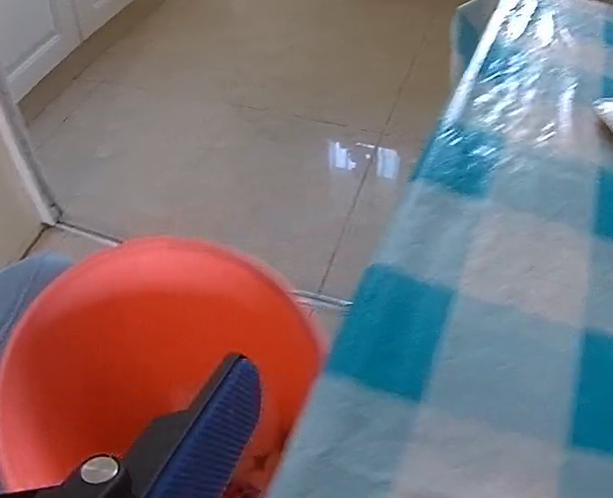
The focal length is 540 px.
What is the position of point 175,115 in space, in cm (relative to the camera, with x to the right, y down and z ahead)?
(-32.6, -30.8, 125.4)

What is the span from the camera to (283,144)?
1.17 m

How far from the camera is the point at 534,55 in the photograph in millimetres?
348

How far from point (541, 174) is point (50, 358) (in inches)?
12.54

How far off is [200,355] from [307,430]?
231 mm

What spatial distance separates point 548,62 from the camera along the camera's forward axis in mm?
343

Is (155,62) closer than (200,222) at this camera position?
No

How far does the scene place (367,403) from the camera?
19.3 centimetres

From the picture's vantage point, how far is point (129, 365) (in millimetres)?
389

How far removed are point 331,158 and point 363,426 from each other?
986mm

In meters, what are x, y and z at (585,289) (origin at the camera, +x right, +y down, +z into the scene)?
(0.122, 0.019, 0.218)

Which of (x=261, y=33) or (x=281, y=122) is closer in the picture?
(x=281, y=122)

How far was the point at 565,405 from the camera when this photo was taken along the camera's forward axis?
18.4 cm

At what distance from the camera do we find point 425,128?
1190 millimetres

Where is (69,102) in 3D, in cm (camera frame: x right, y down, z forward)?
(-64.8, -35.9, 130.7)

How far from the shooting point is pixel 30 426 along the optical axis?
29.2 centimetres

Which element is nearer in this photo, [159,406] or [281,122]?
[159,406]

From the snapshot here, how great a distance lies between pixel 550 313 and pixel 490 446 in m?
0.07

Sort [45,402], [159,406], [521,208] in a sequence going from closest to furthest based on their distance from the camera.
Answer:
[521,208] → [45,402] → [159,406]

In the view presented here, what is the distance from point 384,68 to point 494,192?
1.17 metres

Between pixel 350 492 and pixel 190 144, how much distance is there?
1.09m

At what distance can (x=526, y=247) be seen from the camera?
23.5 cm

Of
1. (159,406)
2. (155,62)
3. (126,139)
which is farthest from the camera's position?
(155,62)
